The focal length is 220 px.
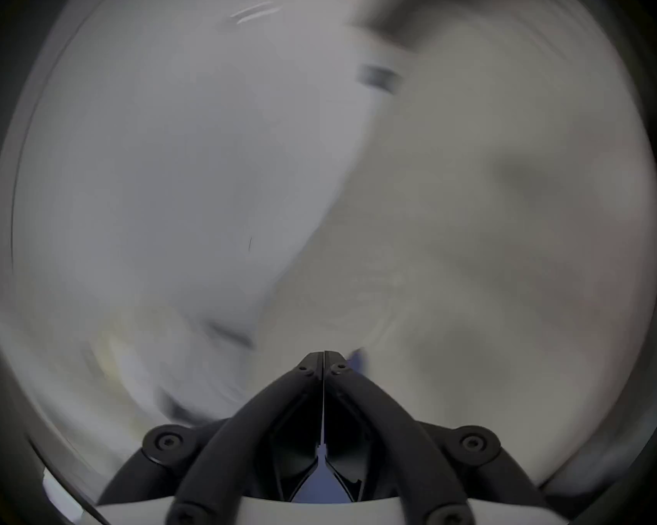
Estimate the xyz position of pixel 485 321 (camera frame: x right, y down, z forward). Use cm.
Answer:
(26.0, 9.9, 29.5)

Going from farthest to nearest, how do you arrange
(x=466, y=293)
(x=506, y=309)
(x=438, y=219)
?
(x=438, y=219) → (x=466, y=293) → (x=506, y=309)

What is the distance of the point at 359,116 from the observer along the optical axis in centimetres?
100.7

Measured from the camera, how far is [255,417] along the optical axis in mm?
56

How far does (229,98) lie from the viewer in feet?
2.70

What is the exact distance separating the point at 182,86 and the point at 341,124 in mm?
898

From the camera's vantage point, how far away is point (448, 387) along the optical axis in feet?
0.89

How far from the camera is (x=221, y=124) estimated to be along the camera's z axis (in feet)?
2.85

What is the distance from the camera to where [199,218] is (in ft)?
3.31

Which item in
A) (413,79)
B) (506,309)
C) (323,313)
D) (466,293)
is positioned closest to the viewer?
(506,309)

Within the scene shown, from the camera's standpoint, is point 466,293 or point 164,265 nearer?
point 466,293

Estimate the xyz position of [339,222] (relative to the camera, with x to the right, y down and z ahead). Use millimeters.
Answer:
(55, -206, 1099)

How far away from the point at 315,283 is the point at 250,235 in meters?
0.52

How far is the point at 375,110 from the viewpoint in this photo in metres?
1.00

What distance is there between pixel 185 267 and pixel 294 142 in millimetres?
925

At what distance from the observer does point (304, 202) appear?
3.675 ft

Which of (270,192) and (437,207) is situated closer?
(437,207)

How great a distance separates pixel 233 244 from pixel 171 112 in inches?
32.34

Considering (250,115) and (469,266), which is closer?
(469,266)

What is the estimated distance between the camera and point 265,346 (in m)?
0.74

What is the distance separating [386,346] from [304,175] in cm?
93.8

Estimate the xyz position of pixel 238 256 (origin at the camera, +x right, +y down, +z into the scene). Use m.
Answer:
(-0.495, -0.033, 1.132)

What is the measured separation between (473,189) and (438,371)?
0.46 meters
